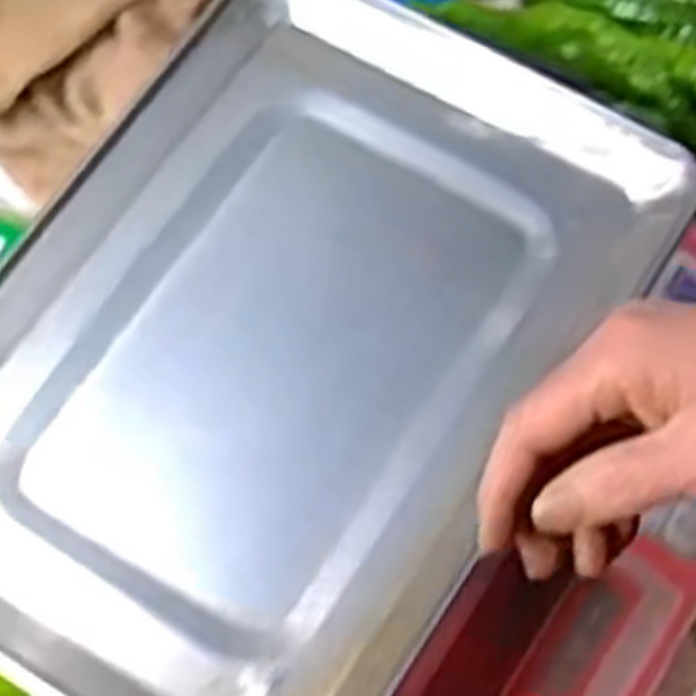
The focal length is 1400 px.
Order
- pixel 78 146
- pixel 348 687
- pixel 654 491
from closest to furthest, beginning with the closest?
pixel 654 491 < pixel 348 687 < pixel 78 146

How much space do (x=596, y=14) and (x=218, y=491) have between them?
298 mm

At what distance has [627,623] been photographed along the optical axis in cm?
59.3

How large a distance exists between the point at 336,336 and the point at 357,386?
0.025 m

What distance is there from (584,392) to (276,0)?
297 millimetres

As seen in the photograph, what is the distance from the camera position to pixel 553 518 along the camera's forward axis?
44.1cm

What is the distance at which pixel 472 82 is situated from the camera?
2.029ft

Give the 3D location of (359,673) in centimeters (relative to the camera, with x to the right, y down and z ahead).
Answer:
(0.4, 12.6, 53.9)

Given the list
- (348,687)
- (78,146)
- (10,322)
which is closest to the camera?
(348,687)

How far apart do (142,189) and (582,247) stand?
0.638 ft

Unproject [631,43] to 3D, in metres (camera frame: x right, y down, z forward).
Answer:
(0.134, -0.144, 0.659)

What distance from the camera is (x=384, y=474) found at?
1.884 ft

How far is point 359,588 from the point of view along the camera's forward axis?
0.553 metres

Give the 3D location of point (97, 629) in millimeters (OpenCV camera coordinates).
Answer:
(-96, 109, 548)

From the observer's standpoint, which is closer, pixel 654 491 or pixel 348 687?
pixel 654 491

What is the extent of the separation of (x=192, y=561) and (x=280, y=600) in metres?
0.037

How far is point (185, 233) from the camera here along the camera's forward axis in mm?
626

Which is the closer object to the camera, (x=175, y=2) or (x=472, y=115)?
(x=472, y=115)

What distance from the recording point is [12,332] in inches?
23.72

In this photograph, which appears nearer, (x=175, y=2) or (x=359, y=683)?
(x=359, y=683)

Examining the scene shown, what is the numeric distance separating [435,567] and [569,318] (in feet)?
0.386

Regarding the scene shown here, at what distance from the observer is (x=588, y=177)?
1.969 ft

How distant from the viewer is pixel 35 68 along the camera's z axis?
2.283ft
